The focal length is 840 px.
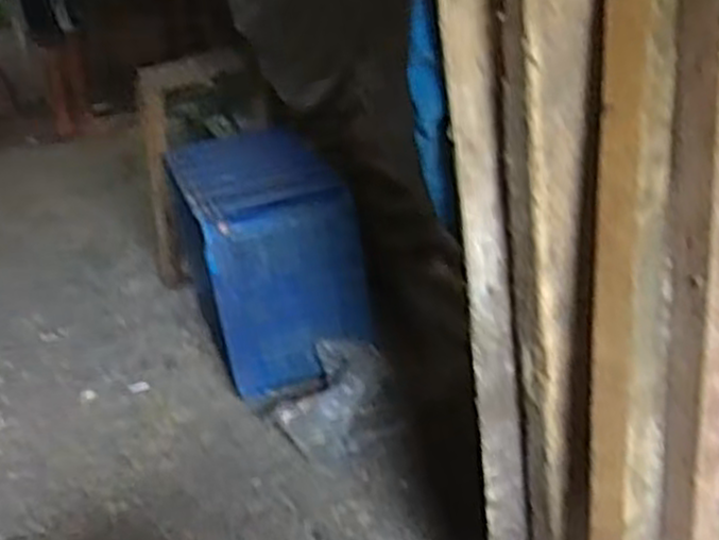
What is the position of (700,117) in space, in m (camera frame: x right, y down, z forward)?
(0.274, -0.122, 0.675)

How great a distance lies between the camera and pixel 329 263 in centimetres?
170.7

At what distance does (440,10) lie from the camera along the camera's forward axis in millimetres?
717

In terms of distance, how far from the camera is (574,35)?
676mm

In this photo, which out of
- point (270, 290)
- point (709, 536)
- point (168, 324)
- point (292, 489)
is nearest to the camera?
point (709, 536)

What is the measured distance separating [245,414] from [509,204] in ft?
3.620

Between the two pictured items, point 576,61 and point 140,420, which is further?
point 140,420

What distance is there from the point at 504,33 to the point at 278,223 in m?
1.000

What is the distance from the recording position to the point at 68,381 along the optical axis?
202.7 centimetres

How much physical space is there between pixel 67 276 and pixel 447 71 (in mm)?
2163

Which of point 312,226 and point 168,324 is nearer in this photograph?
point 312,226

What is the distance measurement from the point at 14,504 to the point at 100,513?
18.4 cm

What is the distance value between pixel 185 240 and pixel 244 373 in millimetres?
664

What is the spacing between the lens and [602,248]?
2.278 ft

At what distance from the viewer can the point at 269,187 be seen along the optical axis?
167.5cm

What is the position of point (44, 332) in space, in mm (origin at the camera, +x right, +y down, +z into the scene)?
(-870, 171, 2321)

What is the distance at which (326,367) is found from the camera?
1.714 meters

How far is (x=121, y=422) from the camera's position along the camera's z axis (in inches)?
71.08

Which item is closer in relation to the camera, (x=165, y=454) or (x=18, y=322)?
(x=165, y=454)

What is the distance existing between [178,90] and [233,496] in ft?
3.911

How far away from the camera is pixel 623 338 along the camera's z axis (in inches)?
27.52

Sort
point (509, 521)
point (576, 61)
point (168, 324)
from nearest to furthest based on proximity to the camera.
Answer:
point (576, 61) < point (509, 521) < point (168, 324)

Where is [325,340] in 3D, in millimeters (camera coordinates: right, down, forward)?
(-69, 144, 1716)
